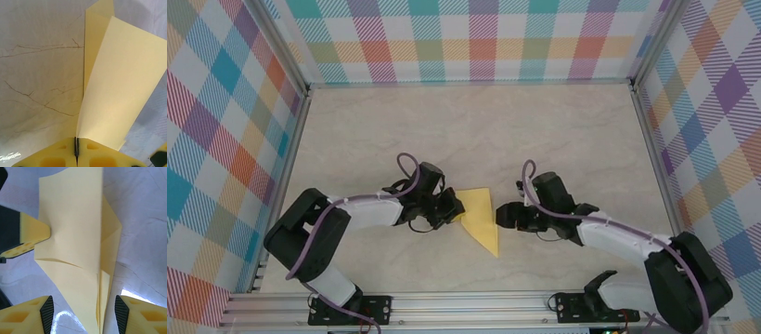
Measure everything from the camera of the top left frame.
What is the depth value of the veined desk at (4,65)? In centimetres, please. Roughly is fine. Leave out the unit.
7
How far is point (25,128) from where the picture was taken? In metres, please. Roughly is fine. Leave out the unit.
0.10
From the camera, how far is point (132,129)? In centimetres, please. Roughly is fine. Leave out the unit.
24
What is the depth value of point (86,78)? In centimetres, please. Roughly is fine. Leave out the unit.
12
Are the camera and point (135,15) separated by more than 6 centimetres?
Yes
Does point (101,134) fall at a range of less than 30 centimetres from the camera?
Yes
